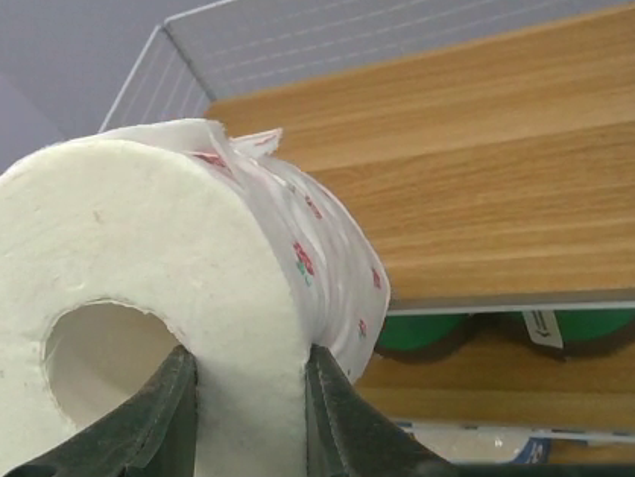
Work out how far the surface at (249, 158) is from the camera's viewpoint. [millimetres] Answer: Approximately 163 mm.
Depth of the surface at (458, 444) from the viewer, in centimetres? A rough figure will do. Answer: 53 cm.
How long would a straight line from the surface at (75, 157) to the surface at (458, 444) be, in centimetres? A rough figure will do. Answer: Around 48 cm.
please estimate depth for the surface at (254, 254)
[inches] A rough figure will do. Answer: 5 in.
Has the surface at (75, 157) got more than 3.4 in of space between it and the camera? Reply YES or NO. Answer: YES.
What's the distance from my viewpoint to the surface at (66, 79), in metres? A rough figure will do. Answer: Maybe 0.79 m.
